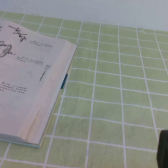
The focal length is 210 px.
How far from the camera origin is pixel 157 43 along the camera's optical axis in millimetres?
522

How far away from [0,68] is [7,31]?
0.378 ft

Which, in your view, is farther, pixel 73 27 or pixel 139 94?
pixel 73 27

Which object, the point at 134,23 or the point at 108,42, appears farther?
the point at 134,23

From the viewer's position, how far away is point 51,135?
28.2 centimetres

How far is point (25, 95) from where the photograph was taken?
321 millimetres

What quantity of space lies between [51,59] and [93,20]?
0.226 metres

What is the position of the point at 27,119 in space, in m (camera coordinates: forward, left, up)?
(0.287, 0.076, -0.047)

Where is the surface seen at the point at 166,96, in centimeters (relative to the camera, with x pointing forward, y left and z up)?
(37.2, -14.6, -2.1)

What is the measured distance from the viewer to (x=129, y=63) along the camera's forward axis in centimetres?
43.8

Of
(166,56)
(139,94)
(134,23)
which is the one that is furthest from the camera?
(134,23)

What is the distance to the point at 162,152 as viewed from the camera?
10.8 centimetres

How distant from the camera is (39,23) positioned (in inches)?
20.99

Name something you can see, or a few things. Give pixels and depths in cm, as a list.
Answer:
- page (14,67): 36.3 cm
- book (17,80): 34.1 cm

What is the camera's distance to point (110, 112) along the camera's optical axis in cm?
32.6

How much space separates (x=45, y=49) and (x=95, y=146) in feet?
0.766

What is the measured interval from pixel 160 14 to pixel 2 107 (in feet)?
1.492

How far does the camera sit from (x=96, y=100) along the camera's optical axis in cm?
34.3
